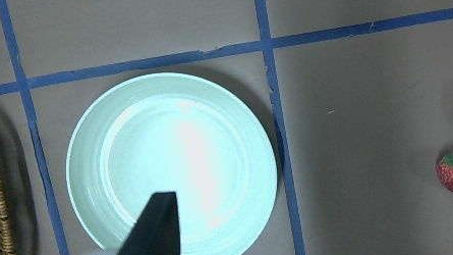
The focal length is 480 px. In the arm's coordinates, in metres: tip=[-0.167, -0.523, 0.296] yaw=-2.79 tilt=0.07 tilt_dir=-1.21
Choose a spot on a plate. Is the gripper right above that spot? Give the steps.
Plate: at (163, 131)
Going straight down, the gripper lands at: (305, 85)
Error right in the picture ≈ -0.138 m
Error up in the picture ≈ -0.041 m
Picture right, in the arm's axes = (cos(yaw), sin(yaw)) = (cos(-2.79), sin(-2.79)) = (-0.939, -0.344)
Picture up, in the arm's axes = (-sin(yaw), cos(yaw)) = (0.344, -0.939)
Move = error right × picture right + error up × picture up = -0.138 × (-0.939, -0.344) + (-0.041) × (0.344, -0.939) = (0.115, 0.086) m
Target = tip + move = (-0.167, -0.523) + (0.115, 0.086) = (-0.052, -0.437) m
Length of the move = √(0.115² + 0.086²) = 0.144 m
Lined up (within 0.02 m)? 0.144 ≥ 0.02, so no
